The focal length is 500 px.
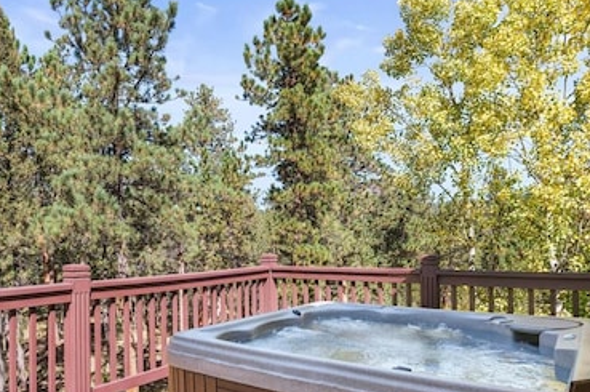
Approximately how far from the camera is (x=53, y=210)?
9.23 metres

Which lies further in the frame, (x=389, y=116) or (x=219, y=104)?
(x=219, y=104)

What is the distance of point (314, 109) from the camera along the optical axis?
10919mm

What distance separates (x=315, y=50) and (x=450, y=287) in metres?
7.66

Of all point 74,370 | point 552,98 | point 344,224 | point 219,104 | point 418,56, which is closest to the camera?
point 74,370

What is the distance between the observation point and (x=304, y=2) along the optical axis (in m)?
10.6

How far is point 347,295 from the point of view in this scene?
4.71m

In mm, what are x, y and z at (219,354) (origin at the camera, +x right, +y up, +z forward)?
(-323, -679, 2075)

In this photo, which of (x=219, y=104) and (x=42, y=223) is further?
(x=219, y=104)

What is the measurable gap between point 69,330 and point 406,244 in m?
14.1

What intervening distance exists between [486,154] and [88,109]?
7.31m

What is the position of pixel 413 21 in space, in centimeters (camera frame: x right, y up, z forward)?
(208, 315, 1001)

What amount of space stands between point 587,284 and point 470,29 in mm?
6555

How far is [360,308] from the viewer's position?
147 inches

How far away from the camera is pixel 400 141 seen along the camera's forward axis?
9.97 metres

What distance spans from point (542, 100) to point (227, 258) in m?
9.15

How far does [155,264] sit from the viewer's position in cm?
1221

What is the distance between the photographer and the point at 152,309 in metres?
3.51

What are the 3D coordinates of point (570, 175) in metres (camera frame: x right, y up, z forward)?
(3.99, 0.26, 8.24)

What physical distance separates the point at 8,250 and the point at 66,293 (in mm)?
9247

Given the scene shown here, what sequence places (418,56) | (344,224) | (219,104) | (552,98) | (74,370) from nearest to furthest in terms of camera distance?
(74,370) < (552,98) < (418,56) < (344,224) < (219,104)

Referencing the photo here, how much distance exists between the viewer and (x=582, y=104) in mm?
8660
